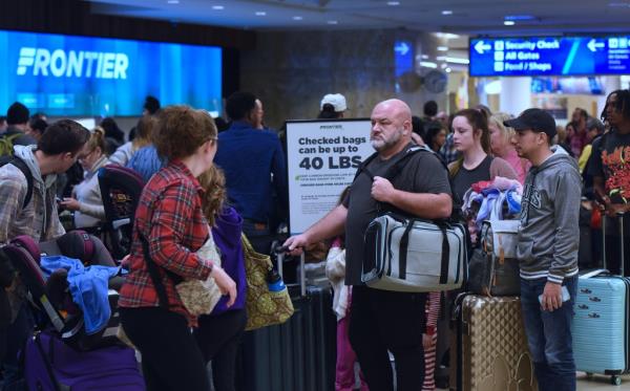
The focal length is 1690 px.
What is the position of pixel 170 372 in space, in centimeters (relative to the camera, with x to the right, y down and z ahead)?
(-54, 67, 638)

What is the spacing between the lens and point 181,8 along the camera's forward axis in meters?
25.1

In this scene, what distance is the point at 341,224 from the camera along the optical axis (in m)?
8.57

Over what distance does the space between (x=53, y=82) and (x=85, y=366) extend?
18.3 metres

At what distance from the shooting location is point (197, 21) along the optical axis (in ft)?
94.9

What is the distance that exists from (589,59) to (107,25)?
7811 mm

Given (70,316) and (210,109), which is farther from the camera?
(210,109)

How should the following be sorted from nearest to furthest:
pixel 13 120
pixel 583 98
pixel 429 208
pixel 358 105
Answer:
pixel 429 208
pixel 13 120
pixel 358 105
pixel 583 98

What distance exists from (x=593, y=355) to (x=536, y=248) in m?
2.14

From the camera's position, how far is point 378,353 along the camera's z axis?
808 cm

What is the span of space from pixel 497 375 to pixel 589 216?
9247 mm

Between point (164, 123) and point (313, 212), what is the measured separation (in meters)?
3.65

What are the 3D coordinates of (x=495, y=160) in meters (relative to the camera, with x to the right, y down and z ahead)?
(1.11, -0.21, 10.39)

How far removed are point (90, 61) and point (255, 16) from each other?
274cm

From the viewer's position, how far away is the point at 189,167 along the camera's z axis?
6535mm

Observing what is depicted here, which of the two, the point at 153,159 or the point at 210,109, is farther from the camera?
the point at 210,109

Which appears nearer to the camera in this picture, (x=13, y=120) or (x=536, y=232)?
(x=536, y=232)

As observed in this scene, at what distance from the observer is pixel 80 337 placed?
7.69 meters

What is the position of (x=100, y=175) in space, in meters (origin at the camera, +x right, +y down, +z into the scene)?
(-1.54, -0.14, 12.12)

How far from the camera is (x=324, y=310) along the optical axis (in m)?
9.31

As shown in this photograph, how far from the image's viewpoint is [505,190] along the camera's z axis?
9554mm

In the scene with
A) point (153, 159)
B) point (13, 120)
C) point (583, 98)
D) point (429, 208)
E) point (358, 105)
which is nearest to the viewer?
point (429, 208)

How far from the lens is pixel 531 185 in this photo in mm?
8814
